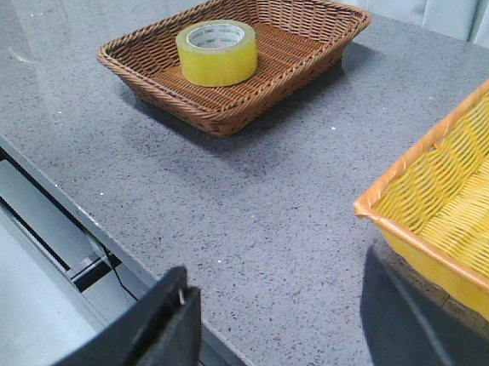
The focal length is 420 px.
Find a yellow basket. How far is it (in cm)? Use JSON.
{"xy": [449, 206], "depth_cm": 42.1}
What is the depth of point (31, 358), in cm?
116.9
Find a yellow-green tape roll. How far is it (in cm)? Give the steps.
Location: (233, 61)
Opposite edges: (180, 57), (255, 48)
Size in the image = sqrt((255 - 180)^2 + (57 - 48)^2) = 76 px
Real size: about 10.4 cm
Depth = focal length * real size / size in the image = 420 * 10.4 / 76 = 57.5 cm
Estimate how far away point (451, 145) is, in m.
0.436
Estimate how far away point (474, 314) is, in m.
0.346
